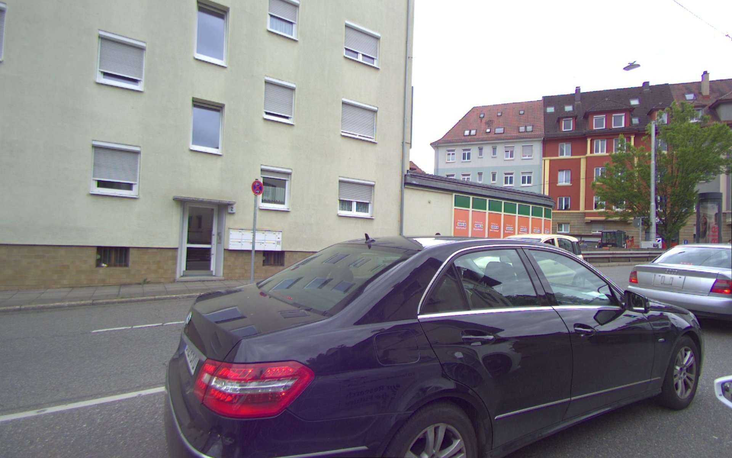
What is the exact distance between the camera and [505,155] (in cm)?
5022

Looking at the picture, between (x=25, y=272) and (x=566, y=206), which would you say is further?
(x=566, y=206)

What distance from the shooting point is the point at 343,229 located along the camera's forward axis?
1425 centimetres

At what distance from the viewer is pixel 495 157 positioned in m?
50.5

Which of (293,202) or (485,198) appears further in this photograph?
(485,198)

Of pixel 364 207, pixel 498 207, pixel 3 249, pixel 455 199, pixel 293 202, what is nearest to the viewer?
pixel 3 249

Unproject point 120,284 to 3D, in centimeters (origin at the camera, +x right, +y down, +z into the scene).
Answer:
(-663, 136, 1001)

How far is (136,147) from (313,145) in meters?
5.49

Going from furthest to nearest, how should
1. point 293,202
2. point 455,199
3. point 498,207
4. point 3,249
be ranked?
point 498,207
point 455,199
point 293,202
point 3,249

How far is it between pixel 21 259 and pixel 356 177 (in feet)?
33.0

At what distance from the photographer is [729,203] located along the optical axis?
40712mm

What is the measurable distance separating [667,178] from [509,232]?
15470 millimetres

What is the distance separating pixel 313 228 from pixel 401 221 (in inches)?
158

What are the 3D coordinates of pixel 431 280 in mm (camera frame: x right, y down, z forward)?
(608, 455, 3655)

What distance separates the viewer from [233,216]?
12068mm

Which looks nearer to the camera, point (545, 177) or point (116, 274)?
point (116, 274)

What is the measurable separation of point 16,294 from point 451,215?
1489 cm

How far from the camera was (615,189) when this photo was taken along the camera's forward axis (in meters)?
28.4

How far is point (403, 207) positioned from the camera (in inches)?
625

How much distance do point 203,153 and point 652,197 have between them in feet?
97.5

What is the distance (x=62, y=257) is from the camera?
974cm

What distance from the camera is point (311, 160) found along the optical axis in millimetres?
13505

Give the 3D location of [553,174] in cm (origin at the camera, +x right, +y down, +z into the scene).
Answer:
(2358, -701, 4791)
